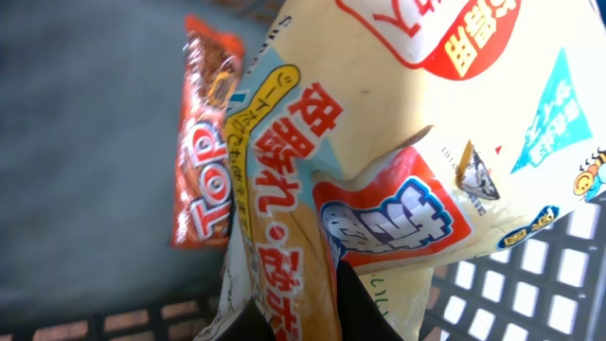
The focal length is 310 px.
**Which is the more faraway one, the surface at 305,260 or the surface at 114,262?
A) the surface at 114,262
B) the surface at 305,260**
A

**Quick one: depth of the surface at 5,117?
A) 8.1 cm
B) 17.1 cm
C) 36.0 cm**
B

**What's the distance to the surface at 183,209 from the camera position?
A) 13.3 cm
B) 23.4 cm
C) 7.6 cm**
B

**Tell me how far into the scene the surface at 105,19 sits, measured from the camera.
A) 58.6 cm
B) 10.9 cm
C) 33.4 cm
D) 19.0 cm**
D

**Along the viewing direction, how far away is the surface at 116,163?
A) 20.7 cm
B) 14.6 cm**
A

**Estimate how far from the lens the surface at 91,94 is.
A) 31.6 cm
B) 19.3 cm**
B

